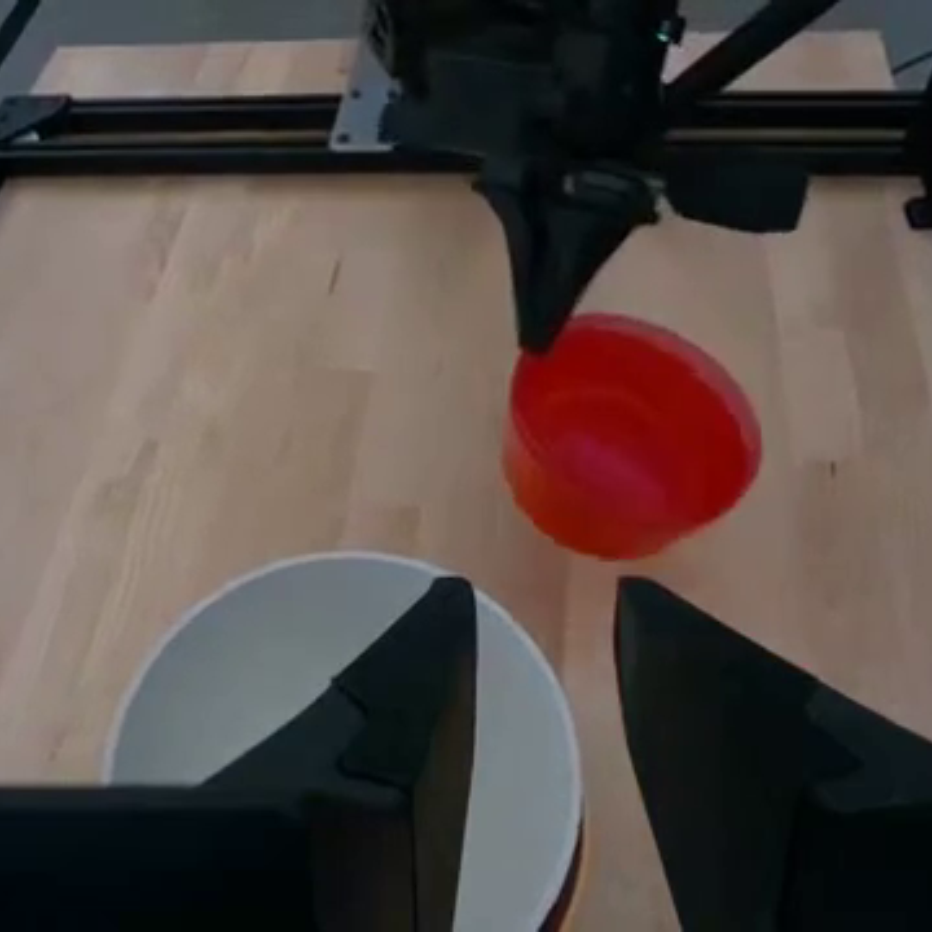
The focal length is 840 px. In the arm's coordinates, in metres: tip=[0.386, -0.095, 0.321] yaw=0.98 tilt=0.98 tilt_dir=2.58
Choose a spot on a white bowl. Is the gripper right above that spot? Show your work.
White bowl: pixel (244, 664)
Spot straight below the gripper: (539, 884)
Error right in the picture: about -0.105 m
Error up in the picture: about 0.076 m
Picture right, in the arm's axes = (cos(yaw), sin(yaw)) = (cos(0.98), sin(0.98)) = (0.557, 0.830)
Picture up, in the arm's axes = (-sin(yaw), cos(yaw)) = (-0.830, 0.557)
Move = error right * picture right + error up * picture up = -0.105 * (0.557, 0.830) + 0.076 * (-0.830, 0.557) = (-0.122, -0.045) m
Goal = tip + move = (0.386, -0.095) + (-0.122, -0.045) = (0.264, -0.140) m
Length of the move = sqrt((-0.122)^2 + (-0.045)^2) = 0.130 m
Lined up (within 0.02 m)? 0.130 >= 0.02, so no
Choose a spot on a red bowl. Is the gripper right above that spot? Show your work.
Red bowl: pixel (630, 456)
Spot straight below the gripper: (539, 884)
Error right in the picture: about 0.053 m
Error up in the picture: about 0.199 m
Picture right, in the arm's axes = (cos(yaw), sin(yaw)) = (cos(0.98), sin(0.98)) = (0.557, 0.830)
Picture up, in the arm's axes = (-sin(yaw), cos(yaw)) = (-0.830, 0.557)
Move = error right * picture right + error up * picture up = 0.053 * (0.557, 0.830) + 0.199 * (-0.830, 0.557) = (-0.136, 0.155) m
Goal = tip + move = (0.386, -0.095) + (-0.136, 0.155) = (0.250, 0.060) m
Length of the move = sqrt((-0.136)^2 + 0.155^2) = 0.206 m
Lined up (within 0.02 m)? 0.206 >= 0.02, so no
